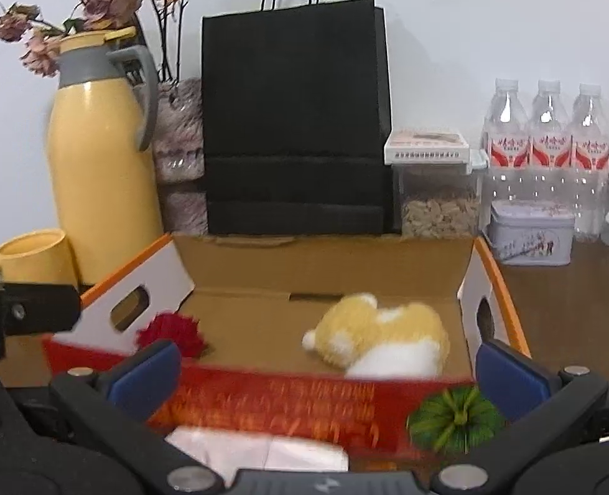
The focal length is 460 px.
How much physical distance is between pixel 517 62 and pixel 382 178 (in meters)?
0.267

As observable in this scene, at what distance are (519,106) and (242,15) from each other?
1.314ft

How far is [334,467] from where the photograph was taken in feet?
0.798

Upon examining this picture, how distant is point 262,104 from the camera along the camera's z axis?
0.592 meters

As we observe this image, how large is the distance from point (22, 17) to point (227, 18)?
1.182 ft

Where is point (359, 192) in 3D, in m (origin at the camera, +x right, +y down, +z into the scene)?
(0.070, -0.069, 0.584)

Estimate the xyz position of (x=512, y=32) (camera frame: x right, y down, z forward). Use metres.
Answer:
(0.290, -0.302, 0.556)

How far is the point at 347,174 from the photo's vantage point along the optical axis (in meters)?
0.583

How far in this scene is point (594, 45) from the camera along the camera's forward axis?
523 mm

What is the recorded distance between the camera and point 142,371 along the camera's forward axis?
11.0 centimetres

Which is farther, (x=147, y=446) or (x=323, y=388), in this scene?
(x=323, y=388)

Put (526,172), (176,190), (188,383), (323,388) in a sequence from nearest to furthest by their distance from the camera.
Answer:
(323,388) < (188,383) < (526,172) < (176,190)

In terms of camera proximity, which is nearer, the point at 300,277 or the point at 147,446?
the point at 147,446

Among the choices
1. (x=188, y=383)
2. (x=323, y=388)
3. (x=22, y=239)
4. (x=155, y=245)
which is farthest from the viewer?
(x=22, y=239)

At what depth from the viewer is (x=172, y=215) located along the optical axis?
0.682 metres

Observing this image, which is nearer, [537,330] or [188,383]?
[188,383]

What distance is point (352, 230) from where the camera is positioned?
1.978 feet

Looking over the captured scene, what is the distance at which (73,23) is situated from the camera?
59.2 centimetres

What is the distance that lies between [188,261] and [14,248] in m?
0.238

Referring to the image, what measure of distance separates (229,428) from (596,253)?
52.3cm

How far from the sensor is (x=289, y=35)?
0.552 m

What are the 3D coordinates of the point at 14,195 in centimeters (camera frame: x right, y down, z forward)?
(-68.8, -11.6, 94.1)

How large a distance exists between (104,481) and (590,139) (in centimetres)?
65.8
